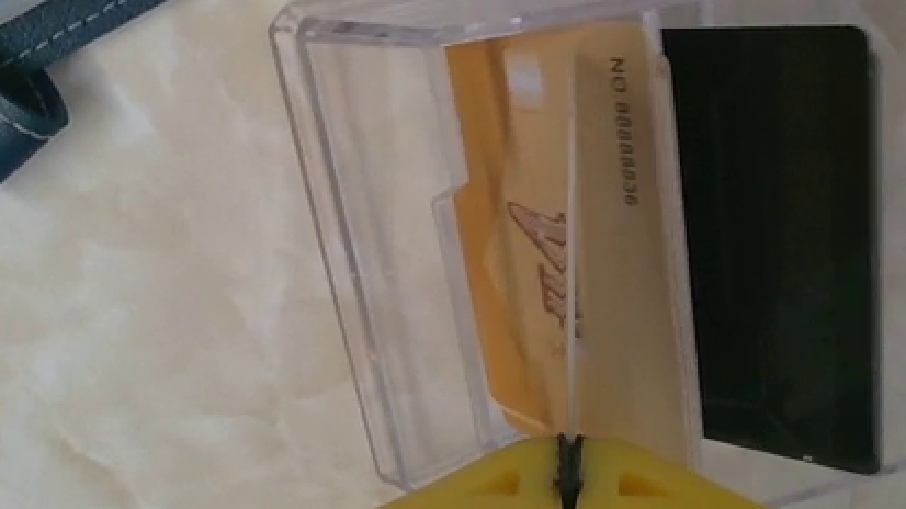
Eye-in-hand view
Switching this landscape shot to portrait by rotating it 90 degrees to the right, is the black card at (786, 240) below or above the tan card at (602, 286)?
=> below
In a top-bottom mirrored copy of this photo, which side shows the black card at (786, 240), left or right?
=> right
